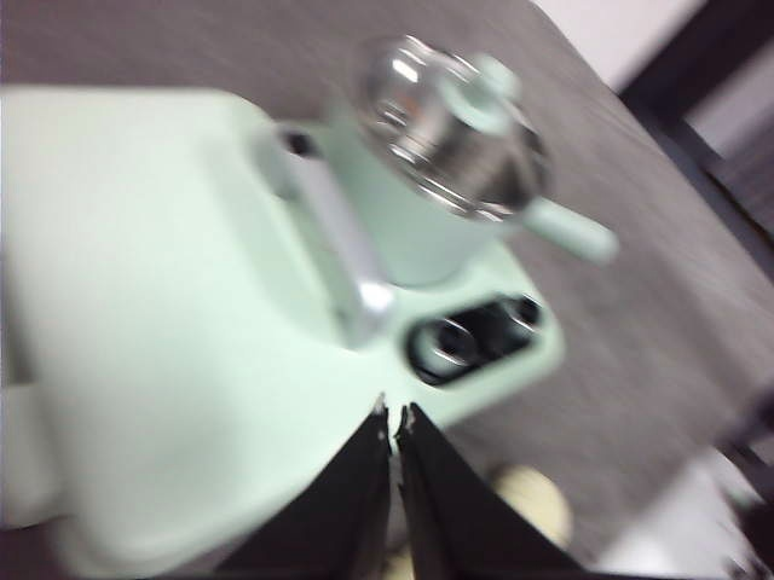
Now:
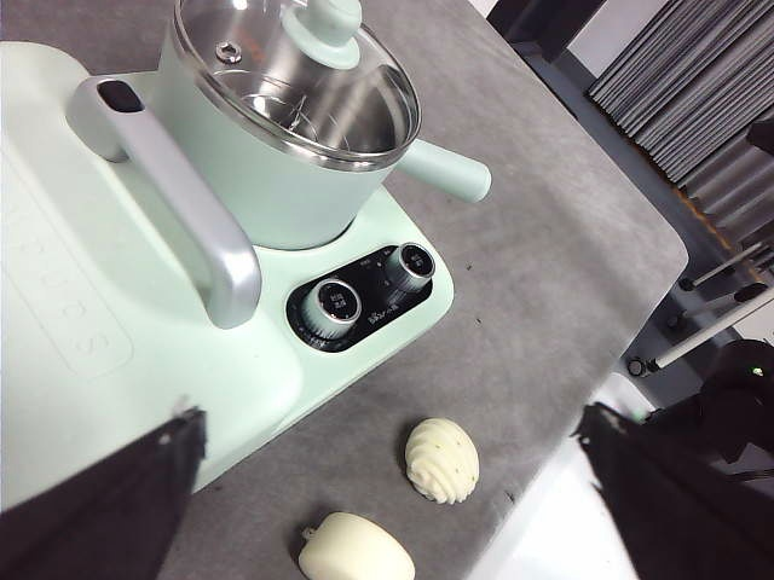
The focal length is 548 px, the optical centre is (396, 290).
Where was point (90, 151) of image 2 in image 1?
[263, 185]
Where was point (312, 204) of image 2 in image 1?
[438, 249]
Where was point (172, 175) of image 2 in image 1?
[329, 212]
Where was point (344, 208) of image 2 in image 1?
[464, 255]
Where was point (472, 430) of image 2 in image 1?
[561, 488]
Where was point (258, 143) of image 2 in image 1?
[401, 191]
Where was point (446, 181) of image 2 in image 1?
[563, 240]
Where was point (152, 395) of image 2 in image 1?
[291, 396]
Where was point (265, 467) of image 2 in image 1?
hidden
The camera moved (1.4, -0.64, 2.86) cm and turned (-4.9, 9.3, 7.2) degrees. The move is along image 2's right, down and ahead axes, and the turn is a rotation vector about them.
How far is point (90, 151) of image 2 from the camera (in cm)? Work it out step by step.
Match in image 1: (263, 185)
Lens distortion: small
Corrected for the turn = (263, 185) rotated by (4.9, -9.3, -7.2) degrees = (144, 153)
Disparity in x = 144 − 90 = 54 px
Pixels from centre = 144 − 396 = -252 px
Depth = (focal length × move right − pixels from centre × move ahead) / disparity = (548 × 1.4 − (-252) × 2.86) / 54 = (767.2 − (-720.72)) / 54 = 1487.92 / 54 = 27.6 cm
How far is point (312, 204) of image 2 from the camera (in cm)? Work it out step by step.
Match in image 1: (438, 249)
Lens distortion: small
Corrected for the turn = (438, 249) rotated by (4.9, -9.3, -7.2) degrees = (340, 202)
Disparity in x = 340 − 312 = 28 px
Pixels from centre = 340 − 396 = -56 px
Depth = (focal length × move right − pixels from centre × move ahead) / disparity = (548 × 1.4 − (-56) × 2.86) / 28 = (767.2 − (-160.16)) / 28 = 927.36 / 28 = 33.1 cm
